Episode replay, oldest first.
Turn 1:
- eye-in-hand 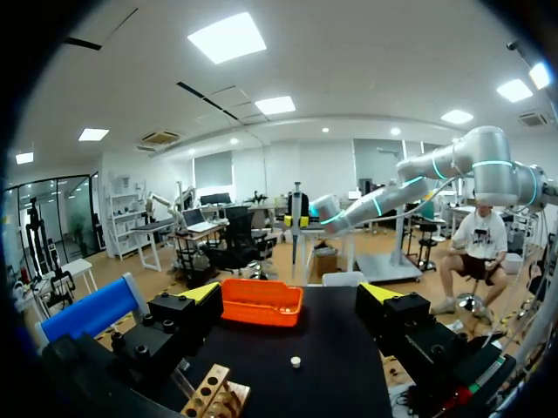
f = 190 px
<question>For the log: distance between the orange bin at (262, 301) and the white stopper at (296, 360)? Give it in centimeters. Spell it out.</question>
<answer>Thirty-two centimetres.</answer>
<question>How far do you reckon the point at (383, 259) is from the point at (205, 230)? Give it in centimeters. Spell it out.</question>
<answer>Two hundred forty-four centimetres.</answer>
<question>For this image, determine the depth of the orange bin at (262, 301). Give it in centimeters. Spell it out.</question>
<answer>Sixty-four centimetres.</answer>
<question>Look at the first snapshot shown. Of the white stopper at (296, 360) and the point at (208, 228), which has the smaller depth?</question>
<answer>The white stopper at (296, 360).</answer>
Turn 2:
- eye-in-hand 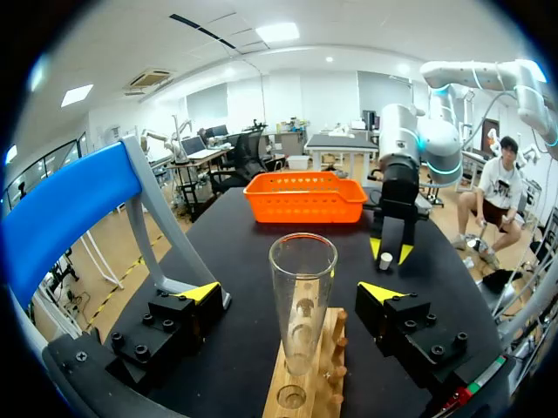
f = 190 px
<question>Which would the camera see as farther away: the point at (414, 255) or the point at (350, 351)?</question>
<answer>The point at (414, 255).</answer>
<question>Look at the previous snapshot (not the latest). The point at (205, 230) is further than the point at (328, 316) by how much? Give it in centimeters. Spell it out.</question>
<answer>One hundred fifty-five centimetres.</answer>
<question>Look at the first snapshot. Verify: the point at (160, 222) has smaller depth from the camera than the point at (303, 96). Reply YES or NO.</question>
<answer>NO.</answer>
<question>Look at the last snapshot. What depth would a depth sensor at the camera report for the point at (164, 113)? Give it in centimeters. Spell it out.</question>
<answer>Four hundred five centimetres.</answer>
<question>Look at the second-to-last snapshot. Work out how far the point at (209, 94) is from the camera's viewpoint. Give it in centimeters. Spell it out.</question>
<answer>Two hundred three centimetres.</answer>
